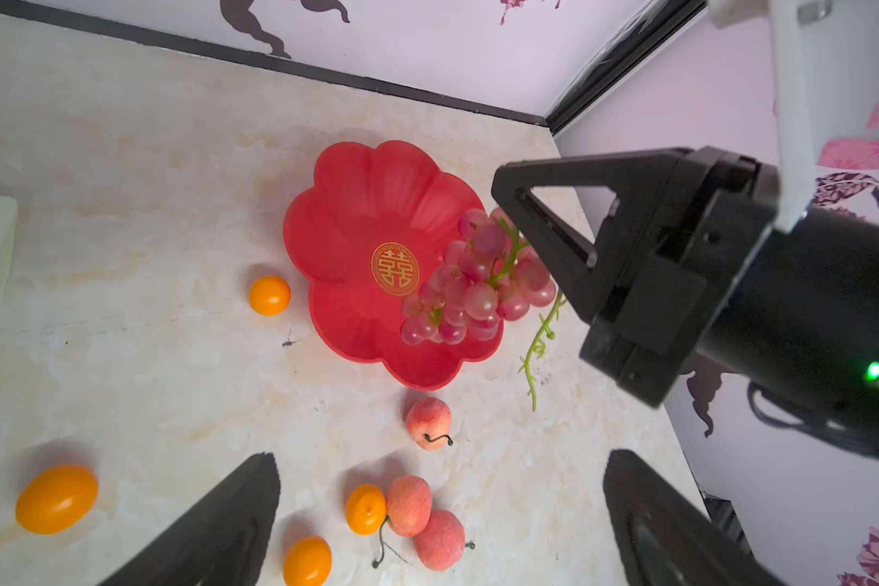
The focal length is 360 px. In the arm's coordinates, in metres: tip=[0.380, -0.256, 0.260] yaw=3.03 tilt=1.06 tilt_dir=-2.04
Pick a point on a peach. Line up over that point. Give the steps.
Peach: at (409, 495)
Going straight down, the gripper lands at: (265, 478)
Error right in the picture ≈ 0.106 m
Error up in the picture ≈ -0.012 m
Picture right, in the arm's axes = (cos(yaw), sin(yaw)) = (cos(3.03), sin(3.03)) = (-0.994, 0.111)
Picture up, in the arm's axes = (-sin(yaw), cos(yaw)) = (-0.111, -0.994)
Move = error right × picture right + error up × picture up = 0.106 × (-0.994, 0.111) + (-0.012) × (-0.111, -0.994) = (-0.104, 0.024) m
Target = tip + move = (0.380, -0.256) + (-0.104, 0.024) = (0.276, -0.232) m
Length of the move = √((-0.104)² + 0.024²) = 0.107 m
Lined up before moving (within 0.02 m)? 0.107 ≥ 0.02, so no
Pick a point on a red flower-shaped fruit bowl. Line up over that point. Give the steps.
Red flower-shaped fruit bowl: at (370, 228)
Going straight down, the gripper lands at: (265, 478)
Error right in the picture ≈ 0.062 m
Error up in the picture ≈ 0.230 m
Picture right, in the arm's axes = (cos(yaw), sin(yaw)) = (cos(3.03), sin(3.03)) = (-0.994, 0.111)
Picture up, in the arm's axes = (-sin(yaw), cos(yaw)) = (-0.111, -0.994)
Move = error right × picture right + error up × picture up = 0.062 × (-0.994, 0.111) + 0.230 × (-0.111, -0.994) = (-0.087, -0.222) m
Target = tip + move = (0.380, -0.256) + (-0.087, -0.222) = (0.293, -0.478) m
Length of the move = √((-0.087)² + (-0.222)²) = 0.238 m
Lined up before moving (within 0.02 m)? 0.238 ≥ 0.02, so no
